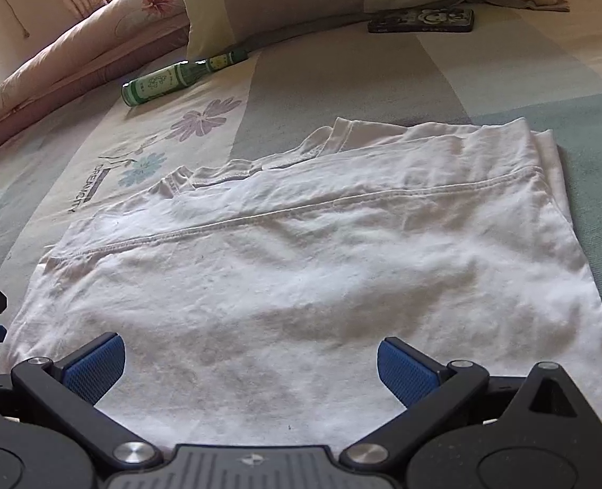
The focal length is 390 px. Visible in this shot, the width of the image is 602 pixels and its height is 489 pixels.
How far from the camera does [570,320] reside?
167mm

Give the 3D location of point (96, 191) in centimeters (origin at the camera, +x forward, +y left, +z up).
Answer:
(48.1, 27.3, 7.3)

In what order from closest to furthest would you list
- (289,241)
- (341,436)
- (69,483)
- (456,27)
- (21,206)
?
(69,483), (341,436), (289,241), (456,27), (21,206)

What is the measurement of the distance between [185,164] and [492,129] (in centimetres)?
32.7

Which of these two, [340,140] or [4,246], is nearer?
[340,140]

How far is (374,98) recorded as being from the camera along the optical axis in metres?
0.393

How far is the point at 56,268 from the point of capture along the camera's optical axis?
1.178ft

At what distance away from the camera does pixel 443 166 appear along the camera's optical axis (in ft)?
0.898

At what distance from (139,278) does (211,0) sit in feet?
1.777

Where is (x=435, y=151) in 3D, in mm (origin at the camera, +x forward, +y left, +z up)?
(286, -104, 70)

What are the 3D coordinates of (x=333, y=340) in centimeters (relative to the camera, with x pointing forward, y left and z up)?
(21.5, -1.9, -5.3)

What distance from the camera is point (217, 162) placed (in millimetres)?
411

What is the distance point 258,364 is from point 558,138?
0.938ft

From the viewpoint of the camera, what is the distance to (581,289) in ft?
0.567

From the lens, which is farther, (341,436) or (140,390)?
(140,390)

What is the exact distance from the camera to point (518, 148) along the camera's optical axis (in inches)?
9.97

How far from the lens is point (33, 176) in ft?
2.103

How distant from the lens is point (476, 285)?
8.17 inches

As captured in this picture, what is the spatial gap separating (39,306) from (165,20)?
0.770 m

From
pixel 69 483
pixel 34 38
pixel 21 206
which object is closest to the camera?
pixel 69 483

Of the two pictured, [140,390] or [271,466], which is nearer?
[271,466]

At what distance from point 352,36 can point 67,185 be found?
49.8 centimetres

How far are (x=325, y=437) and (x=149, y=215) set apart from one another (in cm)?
27.1
